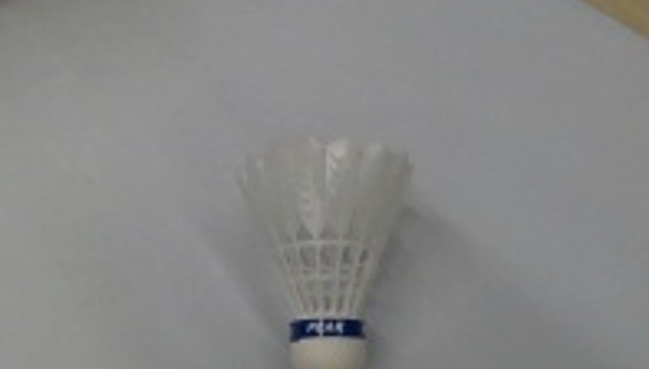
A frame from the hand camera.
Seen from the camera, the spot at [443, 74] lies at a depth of 13.2 in.
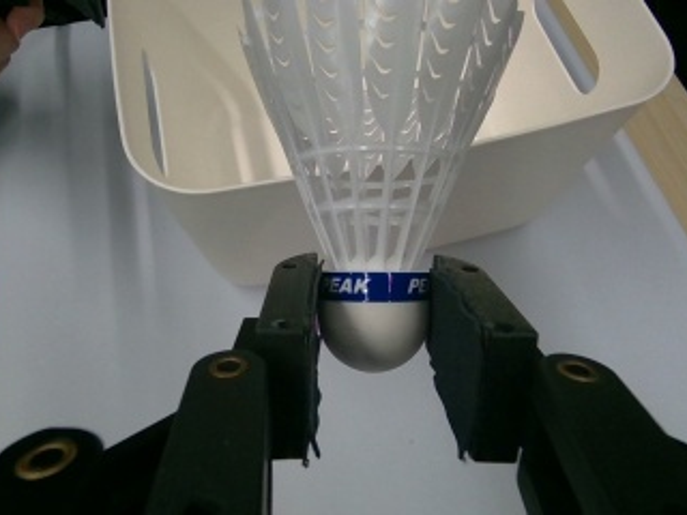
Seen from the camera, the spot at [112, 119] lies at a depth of 14.8 in.
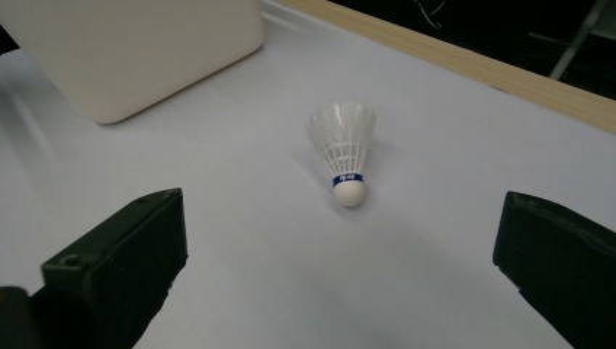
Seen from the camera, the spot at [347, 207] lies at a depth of 10.1 in.
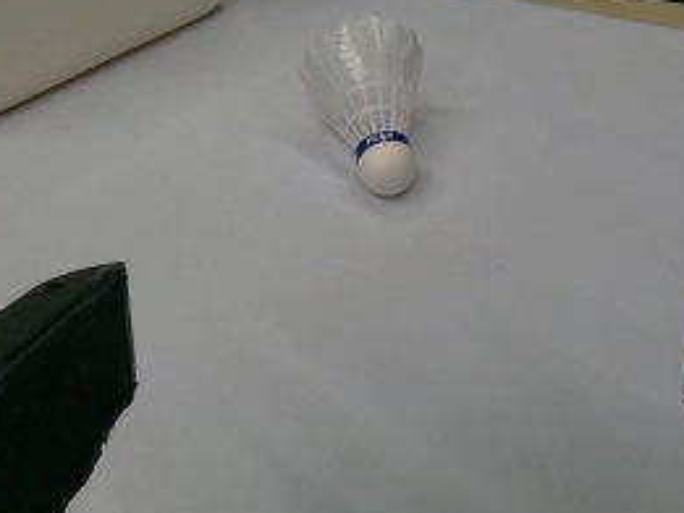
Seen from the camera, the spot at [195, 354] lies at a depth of 8.0 in.
